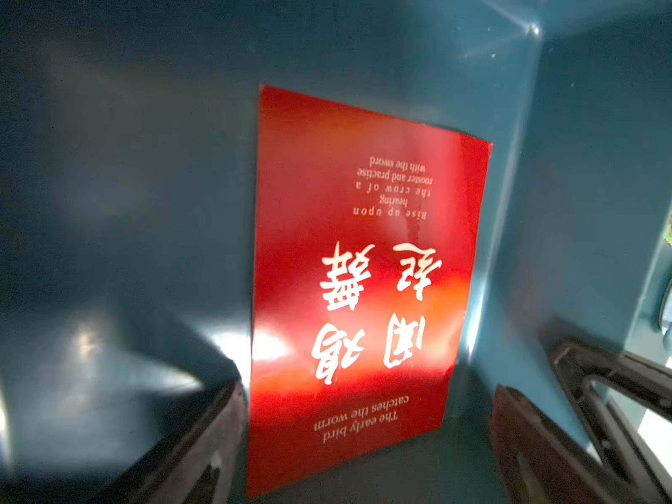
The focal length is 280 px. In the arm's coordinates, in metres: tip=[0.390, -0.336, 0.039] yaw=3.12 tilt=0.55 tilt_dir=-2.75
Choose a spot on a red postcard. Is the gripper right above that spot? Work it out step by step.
Red postcard: pixel (371, 184)
Where the gripper would land: (346, 371)
Gap right in the image ≈ 0.012 m
Gap up in the image ≈ 0.067 m
Image right, in the arm's axes = (cos(yaw), sin(yaw)) = (cos(3.12), sin(3.12)) = (-1.000, 0.022)
Image up, in the arm's axes = (-sin(yaw), cos(yaw)) = (-0.022, -1.000)
Move = gap right * image right + gap up * image up = 0.012 * (-1.000, 0.022) + 0.067 * (-0.022, -1.000) = (-0.013, -0.067) m
Target = tip + move = (0.390, -0.336) + (-0.013, -0.067) = (0.377, -0.403) m
Distance to move = sqrt((-0.013)^2 + (-0.067)^2) = 0.068 m
Lined up (within 0.02 m)? 0.068 >= 0.02, so no
